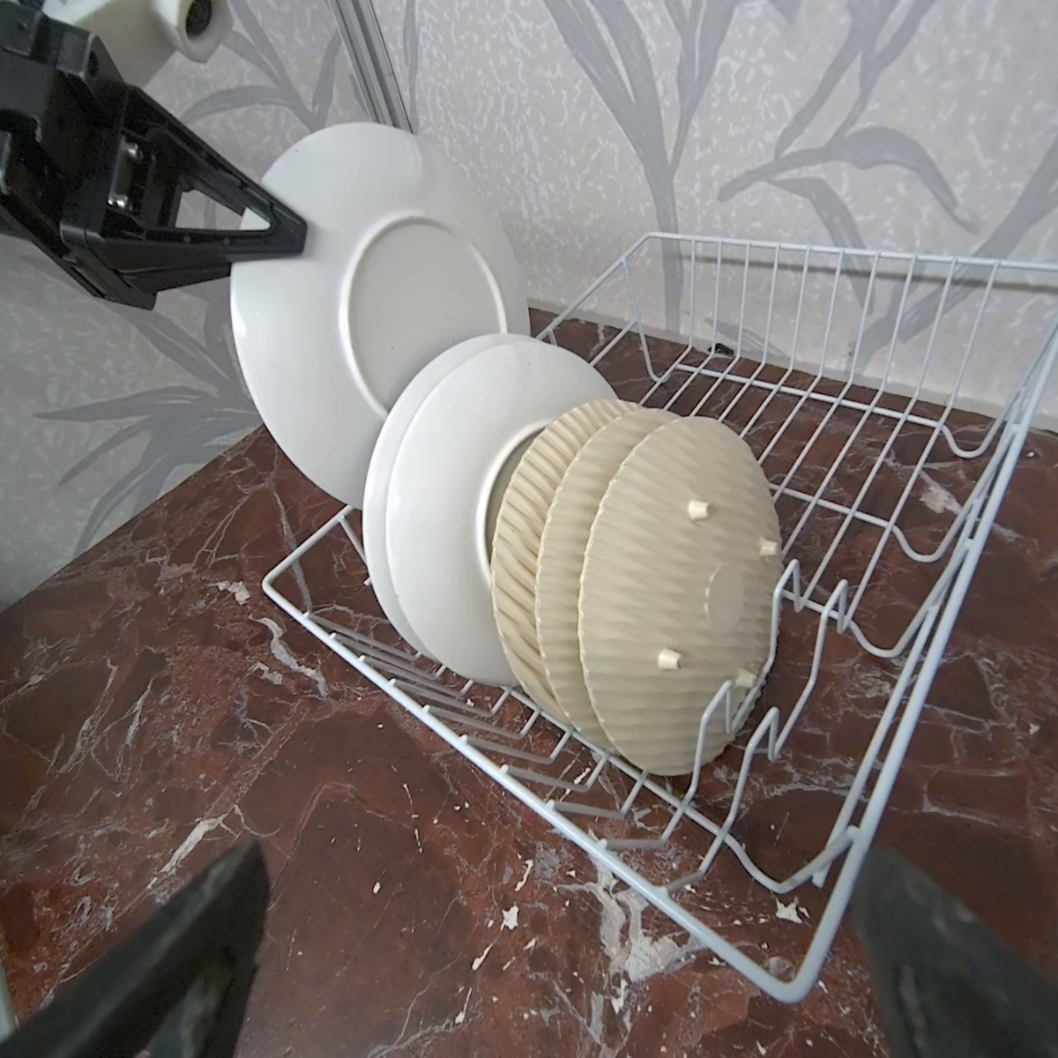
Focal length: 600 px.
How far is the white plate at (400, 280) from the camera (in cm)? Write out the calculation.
True size ≈ 16.8 cm
Opposite edges: (254, 400), (464, 179)
Size in the image = √((464 − 254)² + (400 − 179)²) = 305 px
Depth = focal length × true size / size in the image = 600 × 16.8 / 305 = 33.0 cm
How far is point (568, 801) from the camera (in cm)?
35.5
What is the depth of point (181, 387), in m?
0.716
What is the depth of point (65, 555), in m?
0.686
